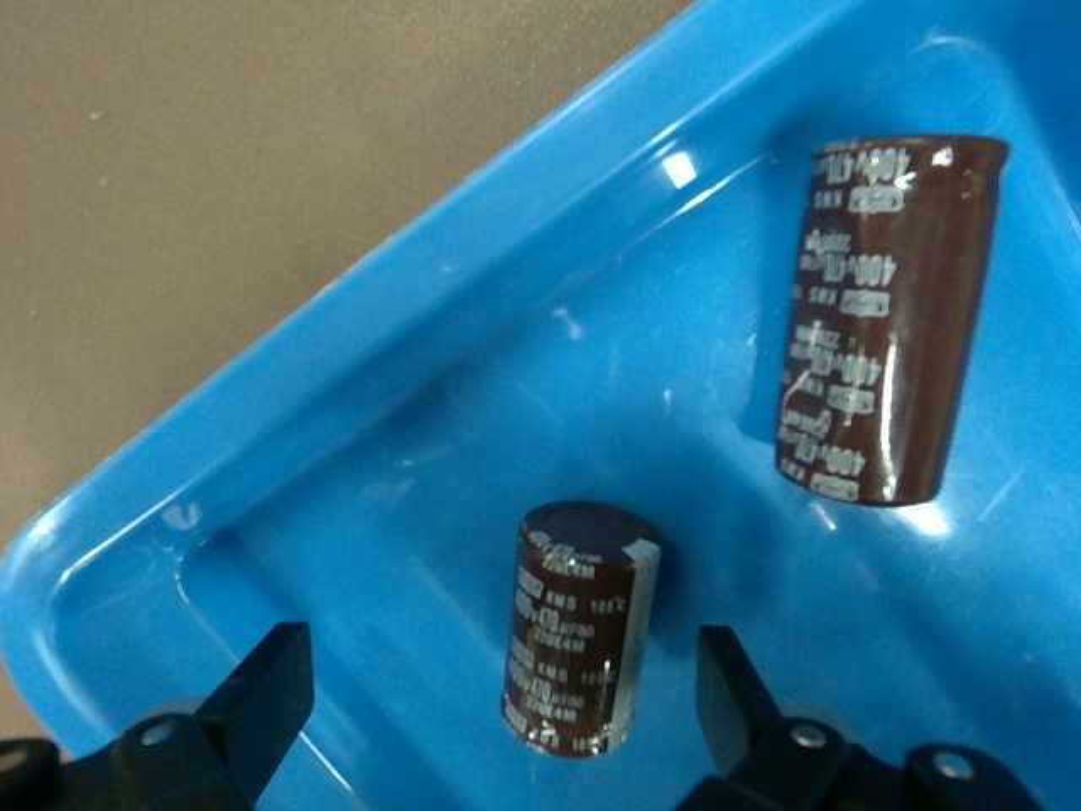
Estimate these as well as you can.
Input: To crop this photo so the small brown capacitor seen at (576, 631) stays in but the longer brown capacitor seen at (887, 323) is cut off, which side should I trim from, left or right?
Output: Right.
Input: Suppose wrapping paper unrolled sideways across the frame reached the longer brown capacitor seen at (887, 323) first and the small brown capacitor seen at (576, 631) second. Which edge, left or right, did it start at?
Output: Right.
